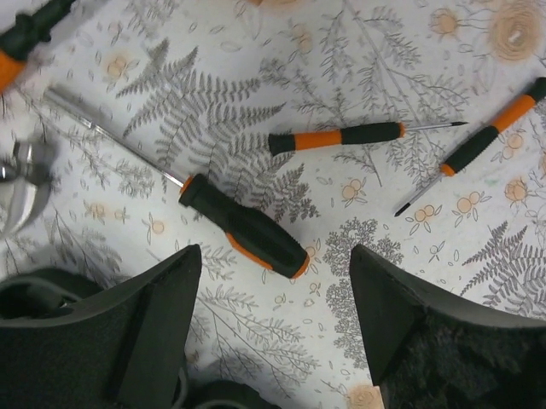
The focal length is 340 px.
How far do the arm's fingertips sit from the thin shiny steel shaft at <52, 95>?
Something like 0.177 metres.
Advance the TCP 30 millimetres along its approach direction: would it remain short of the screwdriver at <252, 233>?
Yes
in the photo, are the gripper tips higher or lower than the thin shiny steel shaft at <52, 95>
In the photo, the gripper tips appear lower than the thin shiny steel shaft at <52, 95>.
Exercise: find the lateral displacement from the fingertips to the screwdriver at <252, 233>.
Estimate: 0.014 metres to the left.
